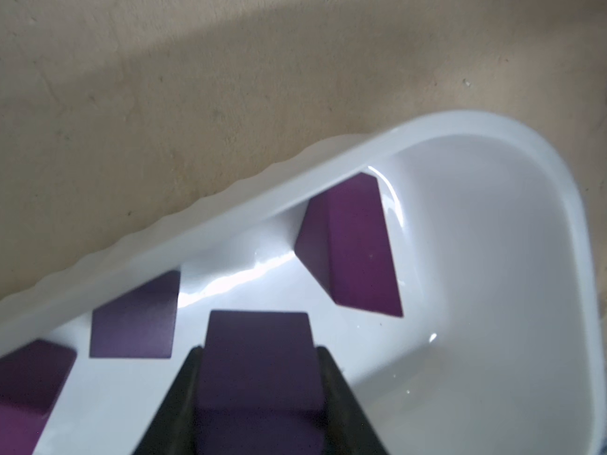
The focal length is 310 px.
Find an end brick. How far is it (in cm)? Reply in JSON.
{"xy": [3, 401], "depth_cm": 10.2}
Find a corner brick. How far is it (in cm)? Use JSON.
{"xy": [352, 249], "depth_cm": 11.6}
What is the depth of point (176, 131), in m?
0.12
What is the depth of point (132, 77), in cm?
11.8
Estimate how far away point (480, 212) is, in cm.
11.7
